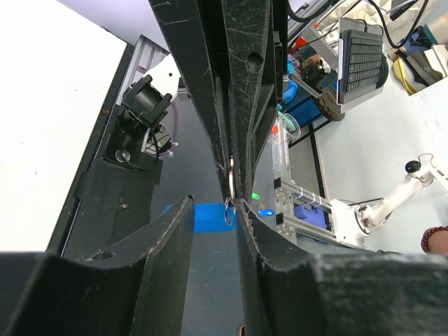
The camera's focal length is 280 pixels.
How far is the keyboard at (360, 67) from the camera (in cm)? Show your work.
Physical size ≈ 14.3 cm
Edges: (359, 95), (363, 31)
Apparent size = √((363 − 359)² + (95 − 31)²) = 64 px
Depth = focal length × physical size ÷ apparent size = 280 × 14.3 ÷ 64 = 62.6 cm
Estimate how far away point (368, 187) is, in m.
2.242
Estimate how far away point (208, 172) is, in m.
0.704
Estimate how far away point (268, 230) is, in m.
0.097
